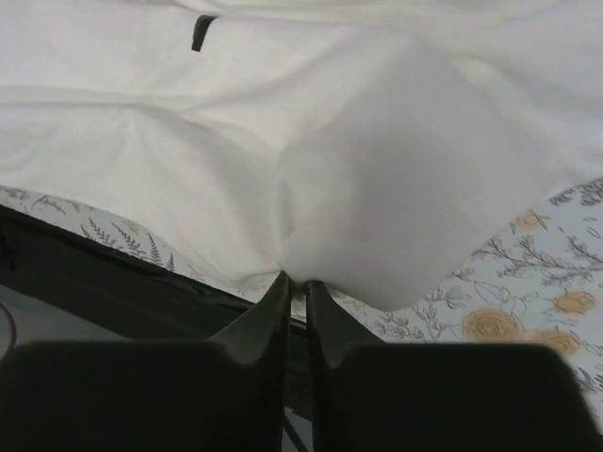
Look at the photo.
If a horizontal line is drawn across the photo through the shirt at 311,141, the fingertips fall below it.
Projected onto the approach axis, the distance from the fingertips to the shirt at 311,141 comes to 86 mm.
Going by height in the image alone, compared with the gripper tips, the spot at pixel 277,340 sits lower.
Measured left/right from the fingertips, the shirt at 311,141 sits 6 mm right.
